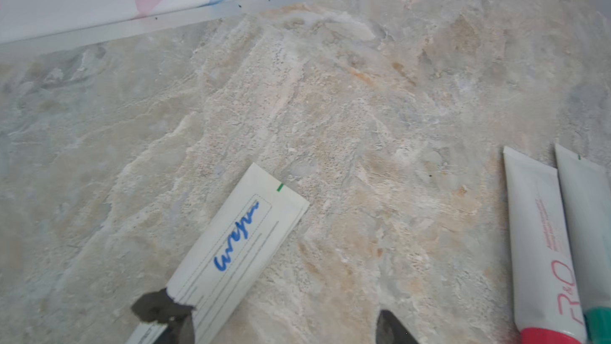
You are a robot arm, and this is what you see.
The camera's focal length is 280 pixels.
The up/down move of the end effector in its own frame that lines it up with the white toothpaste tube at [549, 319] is 7.1 cm down.
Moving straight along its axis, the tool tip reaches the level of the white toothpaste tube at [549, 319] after 4.9 cm.
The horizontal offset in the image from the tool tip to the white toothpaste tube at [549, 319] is 15.9 cm right.
